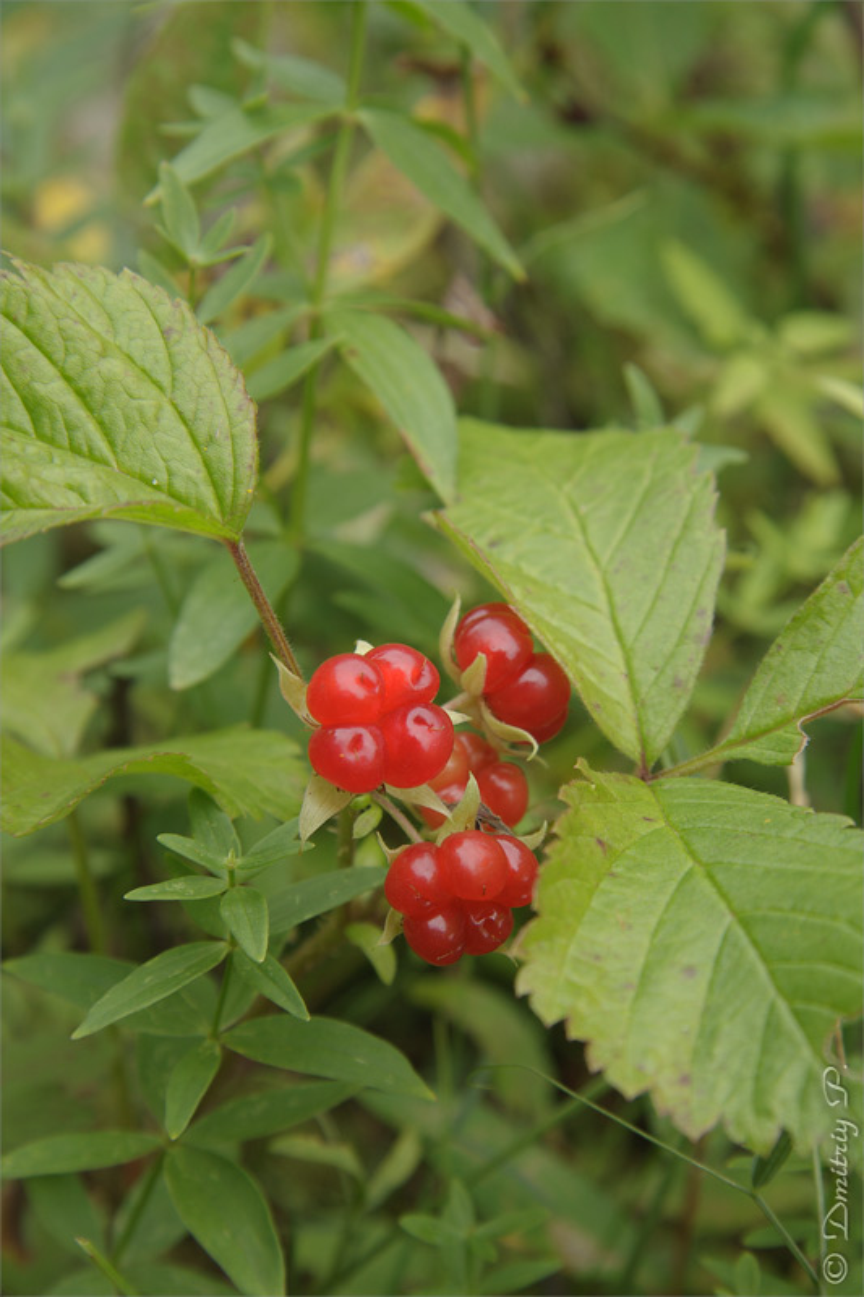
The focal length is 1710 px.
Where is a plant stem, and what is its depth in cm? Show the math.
Position in the image: (86, 887)
Edge pixels: (72, 811), (99, 954)
Span in the image = sqrt((99 - 72)**2 + (954 - 811)**2) = 146 px
True span ~ 1.5 cm
Distance from the camera = focal length * true span / span in the image = 1710 * 1.5 / 146 = 17.6 cm
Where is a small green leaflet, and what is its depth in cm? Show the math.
Position in the image: (699, 949)
Edge pixels: (585, 767), (812, 1143)
Span in the image = sqrt((812 - 585)**2 + (1143 - 767)**2) = 439 px
True span ~ 3.2 cm
Distance from the camera = focal length * true span / span in the image = 1710 * 3.2 / 439 = 12.5 cm
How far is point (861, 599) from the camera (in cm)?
14.2
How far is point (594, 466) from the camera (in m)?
0.169
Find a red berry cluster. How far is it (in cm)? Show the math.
Position in the image: (461, 894)
Edge pixels: (402, 924), (534, 856)
Span in the image = sqrt((534 - 402)**2 + (924 - 856)**2) = 148 px
True span ~ 1.1 cm
Distance from the camera = focal length * true span / span in the image = 1710 * 1.1 / 148 = 12.7 cm
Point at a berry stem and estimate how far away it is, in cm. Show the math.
Position in the image: (263, 605)
Edge pixels: (230, 540), (300, 676)
Span in the image = sqrt((300 - 230)**2 + (676 - 540)**2) = 153 px
True span ~ 1.2 cm
Distance from the camera = focal length * true span / span in the image = 1710 * 1.2 / 153 = 13.4 cm
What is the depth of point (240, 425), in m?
0.136
